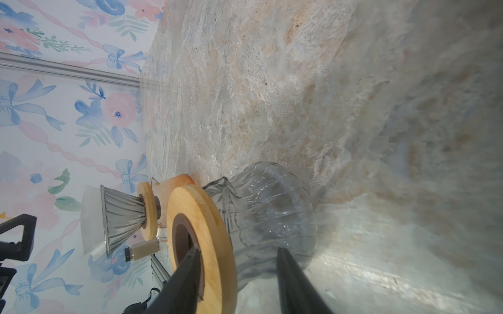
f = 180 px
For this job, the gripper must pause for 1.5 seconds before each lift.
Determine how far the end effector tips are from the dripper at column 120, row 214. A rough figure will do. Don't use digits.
ten inches
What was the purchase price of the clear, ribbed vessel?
The photo cannot show that.
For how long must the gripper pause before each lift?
1.5 seconds.
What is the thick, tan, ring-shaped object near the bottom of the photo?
It appears to be a wooden collar fitted around a ribbed transparent vessel.
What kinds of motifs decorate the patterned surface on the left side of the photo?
It is decorated with flowers, leaves and bows.
